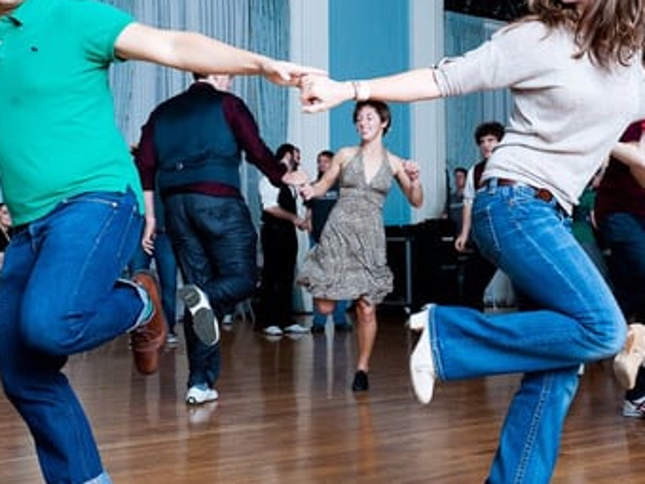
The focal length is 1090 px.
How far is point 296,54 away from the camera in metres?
10.2

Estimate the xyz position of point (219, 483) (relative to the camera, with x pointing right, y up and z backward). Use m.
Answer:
(-0.27, -0.63, -2.85)

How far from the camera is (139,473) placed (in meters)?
2.98

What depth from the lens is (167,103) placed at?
4338 millimetres

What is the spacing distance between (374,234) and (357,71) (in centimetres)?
609

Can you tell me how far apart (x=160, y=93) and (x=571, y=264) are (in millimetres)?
7558

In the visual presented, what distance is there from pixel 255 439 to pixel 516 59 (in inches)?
70.2

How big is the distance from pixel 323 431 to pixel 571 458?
87 cm

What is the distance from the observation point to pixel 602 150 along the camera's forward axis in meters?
2.28

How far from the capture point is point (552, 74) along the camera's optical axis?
7.13 feet

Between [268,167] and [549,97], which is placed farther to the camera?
[268,167]

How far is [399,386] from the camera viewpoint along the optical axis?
490 centimetres

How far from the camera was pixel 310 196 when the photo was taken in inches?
170

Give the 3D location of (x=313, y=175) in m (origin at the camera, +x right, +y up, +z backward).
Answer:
(-0.08, 0.63, -10.33)

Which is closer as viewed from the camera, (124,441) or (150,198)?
(124,441)

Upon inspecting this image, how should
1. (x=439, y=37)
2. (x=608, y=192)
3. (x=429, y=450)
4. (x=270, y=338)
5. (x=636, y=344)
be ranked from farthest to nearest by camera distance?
(x=439, y=37)
(x=270, y=338)
(x=608, y=192)
(x=429, y=450)
(x=636, y=344)

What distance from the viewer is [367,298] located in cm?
475

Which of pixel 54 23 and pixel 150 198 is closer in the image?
pixel 54 23

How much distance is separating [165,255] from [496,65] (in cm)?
545

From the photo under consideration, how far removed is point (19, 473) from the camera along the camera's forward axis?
118 inches

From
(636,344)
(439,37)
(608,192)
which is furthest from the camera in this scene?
(439,37)

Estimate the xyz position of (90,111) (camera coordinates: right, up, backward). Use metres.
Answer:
(-0.47, 0.27, -2.20)

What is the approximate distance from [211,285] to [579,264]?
233 cm
